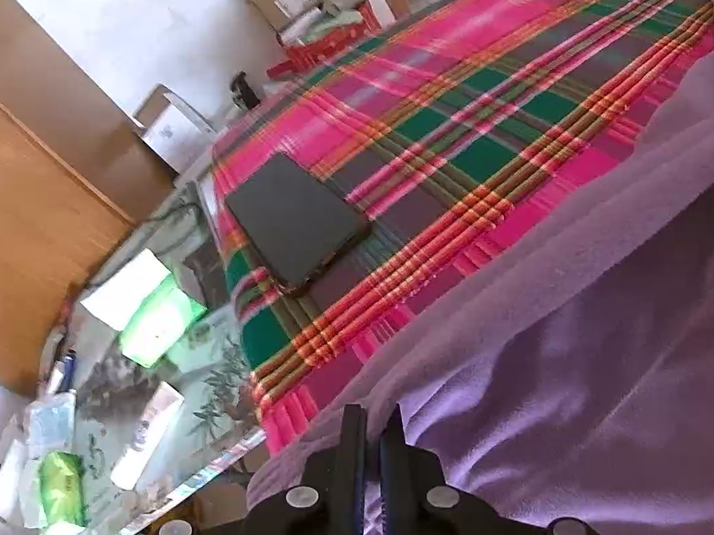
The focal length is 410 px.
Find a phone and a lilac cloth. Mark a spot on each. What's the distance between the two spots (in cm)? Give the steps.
Phone: pixel (296, 222), depth ≈ 30.4 cm
Lilac cloth: pixel (651, 371), depth ≈ 15.9 cm
Gap across the image ≈ 21.4 cm
Depth gap = 30.4 − 15.9 = 14.5 cm
Straight-line distance = √(gap across the image² + depth gap²) = √(21.4² + 14.5²) = 25.8 cm
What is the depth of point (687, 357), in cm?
15.3
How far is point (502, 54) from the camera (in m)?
0.33
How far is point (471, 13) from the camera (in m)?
0.40
